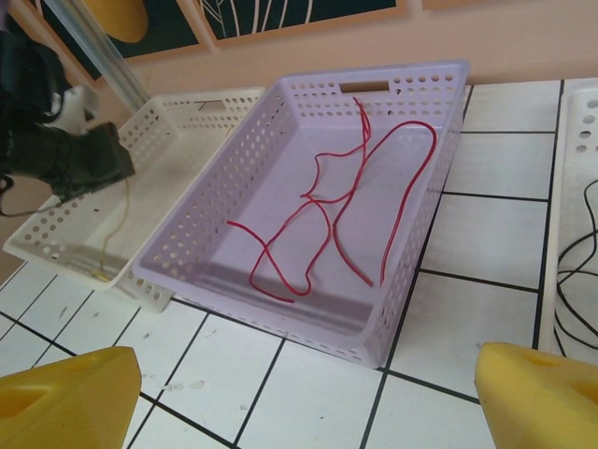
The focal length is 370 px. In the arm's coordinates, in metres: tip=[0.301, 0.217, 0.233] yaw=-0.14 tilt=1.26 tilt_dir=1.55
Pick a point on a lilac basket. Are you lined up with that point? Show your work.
Lilac basket: at (234, 187)
Going straight down, the gripper lands: below the image
Offset right in the image: about -0.147 m
Offset up in the image: about 0.317 m
Image right, in the arm's axes = (cos(yaw), sin(yaw)) = (cos(-0.14), sin(-0.14)) = (0.990, -0.140)
Image up, in the arm's axes = (-sin(yaw), cos(yaw)) = (0.140, 0.990)
Move = offset right * image right + offset up * image up = -0.147 * (0.990, -0.140) + 0.317 * (0.140, 0.990) = (-0.101, 0.334) m
New position = tip + move = (0.301, 0.217) + (-0.101, 0.334) = (0.200, 0.551) m
Length of the move = sqrt((-0.101)^2 + 0.334^2) = 0.349 m
Lined up (within 0.02 m)? 0.349 >= 0.02, so no
